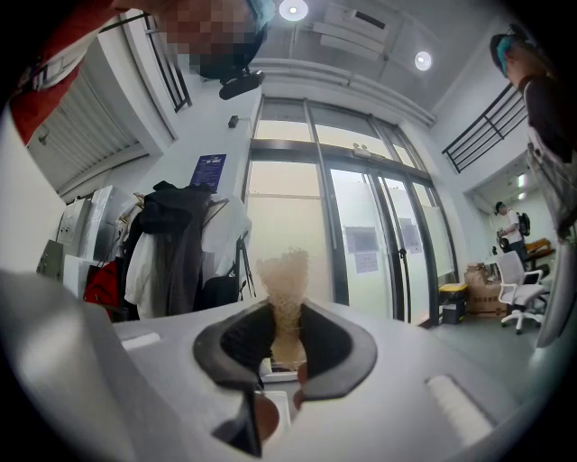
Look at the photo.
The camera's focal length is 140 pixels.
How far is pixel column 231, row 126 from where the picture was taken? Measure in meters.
Around 1.3 m.
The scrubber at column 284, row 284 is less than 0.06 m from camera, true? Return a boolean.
false
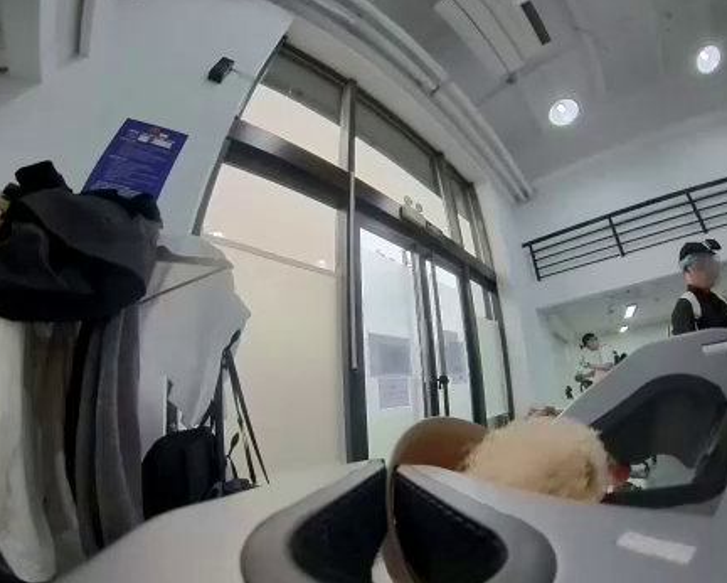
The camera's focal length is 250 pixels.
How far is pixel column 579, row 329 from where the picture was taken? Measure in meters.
Around 4.1 m.
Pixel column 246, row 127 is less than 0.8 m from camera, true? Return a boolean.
false
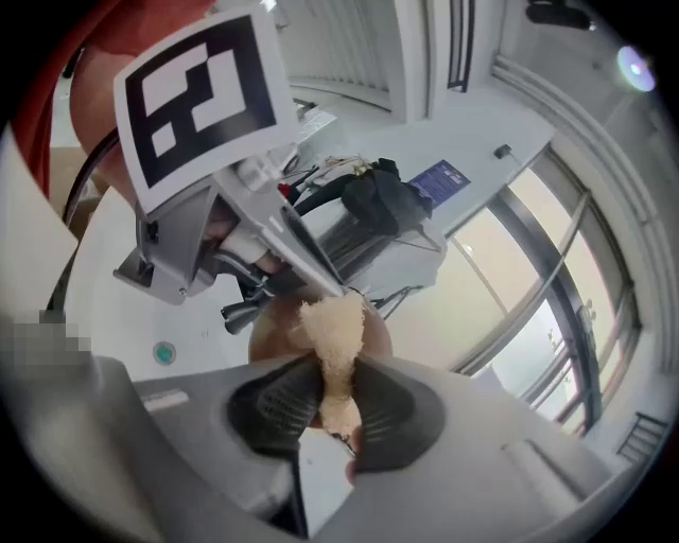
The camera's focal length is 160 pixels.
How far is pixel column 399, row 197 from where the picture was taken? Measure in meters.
Around 0.6 m.
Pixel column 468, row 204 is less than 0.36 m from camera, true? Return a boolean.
false
